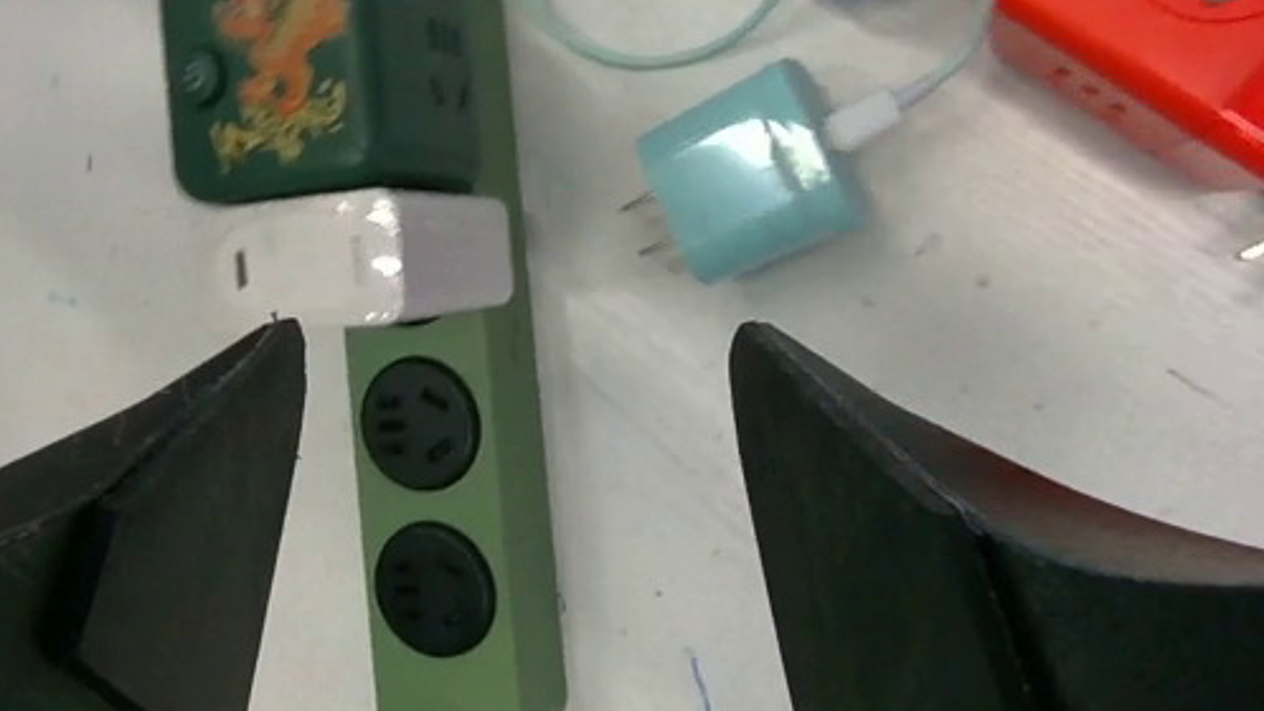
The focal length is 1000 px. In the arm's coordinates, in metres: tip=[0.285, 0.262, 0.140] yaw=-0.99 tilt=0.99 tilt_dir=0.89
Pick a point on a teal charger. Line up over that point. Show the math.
Teal charger: at (750, 179)
Spot straight below the gripper: (723, 316)
Gap right in the image ≈ 0.014 m
Gap up in the image ≈ 0.033 m
Image right, in the arm's axes = (cos(yaw), sin(yaw)) = (cos(-0.99), sin(-0.99)) = (0.549, -0.836)
Image up, in the arm's axes = (-sin(yaw), cos(yaw)) = (0.836, 0.549)
Move = gap right * image right + gap up * image up = 0.014 * (0.549, -0.836) + 0.033 * (0.836, 0.549) = (0.035, 0.006) m
Goal = tip + move = (0.285, 0.262) + (0.035, 0.006) = (0.320, 0.268) m
Length of the move = sqrt(0.035^2 + 0.006^2) = 0.036 m
Lined up before the move (within 0.02 m)? 0.036 >= 0.02, so no
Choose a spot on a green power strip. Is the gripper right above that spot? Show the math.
Green power strip: at (458, 534)
Spot straight below the gripper: (723, 316)
Gap right in the image ≈ -0.064 m
Gap up in the image ≈ -0.058 m
Image right, in the arm's axes = (cos(yaw), sin(yaw)) = (cos(-0.99), sin(-0.99)) = (0.549, -0.836)
Image up, in the arm's axes = (-sin(yaw), cos(yaw)) = (0.836, 0.549)
Move = gap right * image right + gap up * image up = -0.064 * (0.549, -0.836) + (-0.058) * (0.836, 0.549) = (-0.084, 0.022) m
Goal = tip + move = (0.285, 0.262) + (-0.084, 0.022) = (0.201, 0.284) m
Length of the move = sqrt((-0.084)^2 + 0.022^2) = 0.087 m
Lined up (within 0.02 m)? 0.087 >= 0.02, so no
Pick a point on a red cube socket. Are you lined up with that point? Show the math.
Red cube socket: at (1161, 6)
Spot straight below the gripper: (723, 316)
Gap right in the image ≈ 0.094 m
Gap up in the image ≈ 0.058 m
Image right, in the arm's axes = (cos(yaw), sin(yaw)) = (cos(-0.99), sin(-0.99)) = (0.549, -0.836)
Image up, in the arm's axes = (-sin(yaw), cos(yaw)) = (0.836, 0.549)
Move = gap right * image right + gap up * image up = 0.094 * (0.549, -0.836) + 0.058 * (0.836, 0.549) = (0.100, -0.047) m
Goal = tip + move = (0.285, 0.262) + (0.100, -0.047) = (0.385, 0.215) m
Length of the move = sqrt(0.100^2 + (-0.047)^2) = 0.110 m
Lined up (within 0.02 m)? 0.110 >= 0.02, so no
